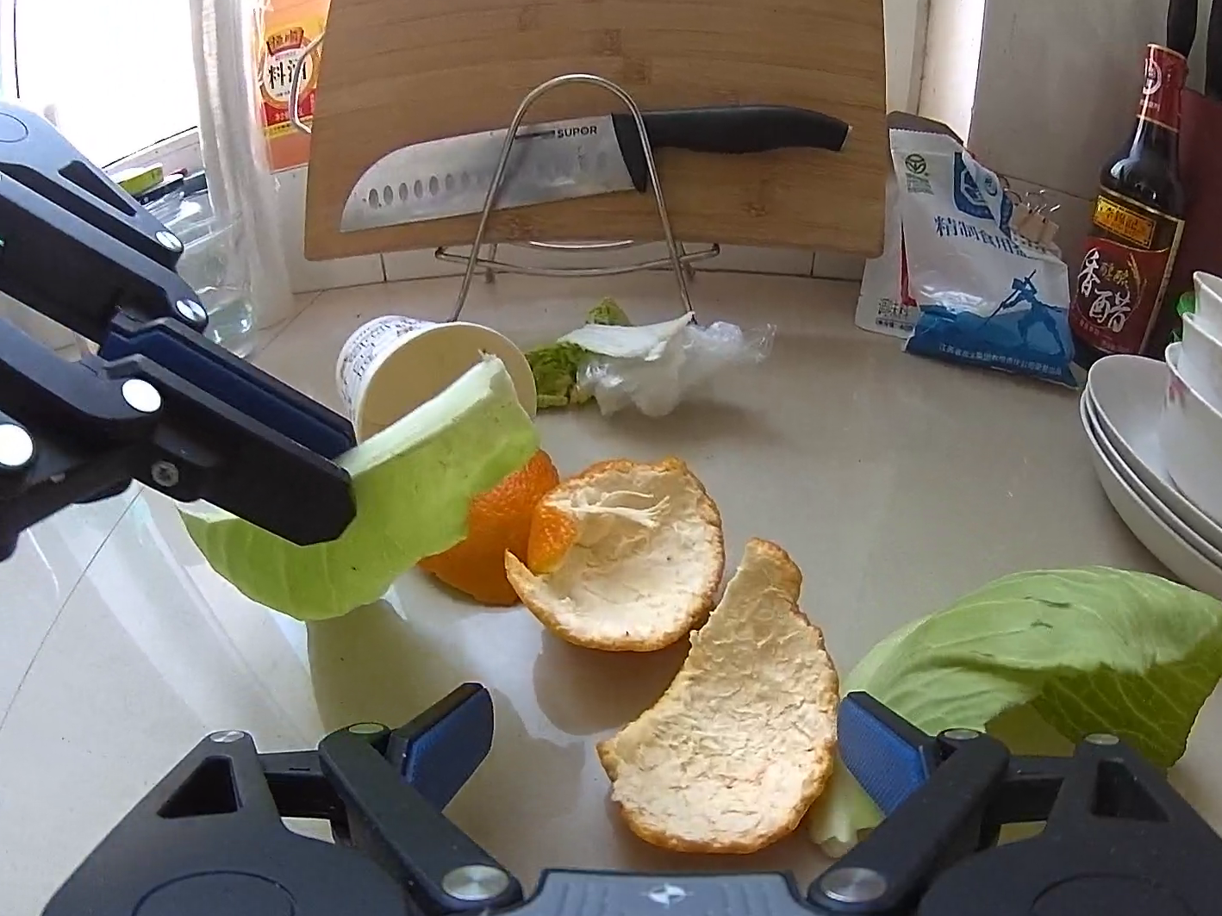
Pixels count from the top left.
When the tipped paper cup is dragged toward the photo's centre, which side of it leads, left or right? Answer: Right
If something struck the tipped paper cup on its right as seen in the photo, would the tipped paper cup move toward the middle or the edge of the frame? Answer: The edge
